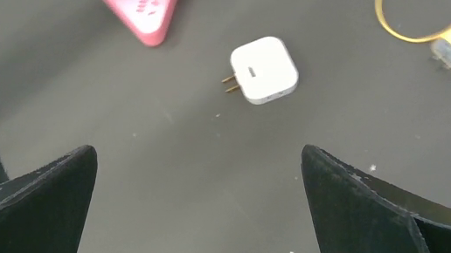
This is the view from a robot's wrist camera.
Determine whether a 30 cm forward translation of the gripper leaves the fingertips short of the point level with the white two-prong adapter at [264, 69].
A: No B: Yes
A
Horizontally, is the gripper on the left of the white two-prong adapter at [264, 69]?
A: Yes B: No
A
